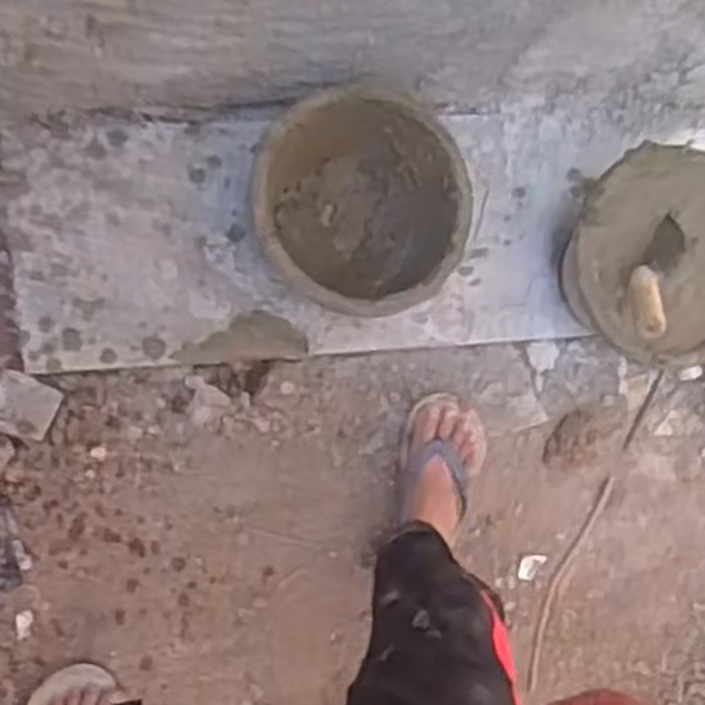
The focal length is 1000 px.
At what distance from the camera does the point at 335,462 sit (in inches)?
52.68

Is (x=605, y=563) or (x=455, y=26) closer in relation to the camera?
(x=455, y=26)

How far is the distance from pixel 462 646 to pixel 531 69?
79.5 centimetres

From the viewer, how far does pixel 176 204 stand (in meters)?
1.275

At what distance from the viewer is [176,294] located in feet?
4.151

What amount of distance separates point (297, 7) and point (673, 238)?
0.513 m

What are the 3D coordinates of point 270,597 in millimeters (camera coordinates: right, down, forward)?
(-109, 328, 1304)

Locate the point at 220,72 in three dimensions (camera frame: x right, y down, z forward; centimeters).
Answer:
(-15.3, -31.7, 119.8)

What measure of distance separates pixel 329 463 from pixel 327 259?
0.270m

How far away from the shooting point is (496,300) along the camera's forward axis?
135.6 centimetres

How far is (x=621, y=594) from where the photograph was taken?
1.382 metres

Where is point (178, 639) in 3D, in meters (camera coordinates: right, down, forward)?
(-0.229, 0.376, 1.269)

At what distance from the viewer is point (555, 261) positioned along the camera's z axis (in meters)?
1.382

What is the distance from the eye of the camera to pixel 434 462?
4.071ft

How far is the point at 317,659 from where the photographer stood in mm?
1304

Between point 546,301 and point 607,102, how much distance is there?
27.9cm

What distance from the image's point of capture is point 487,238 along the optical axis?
4.475 feet

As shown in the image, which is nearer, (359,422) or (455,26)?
(455,26)

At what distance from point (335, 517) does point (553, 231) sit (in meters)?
0.485

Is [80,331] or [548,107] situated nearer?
[80,331]

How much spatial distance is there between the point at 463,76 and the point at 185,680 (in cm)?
84.2
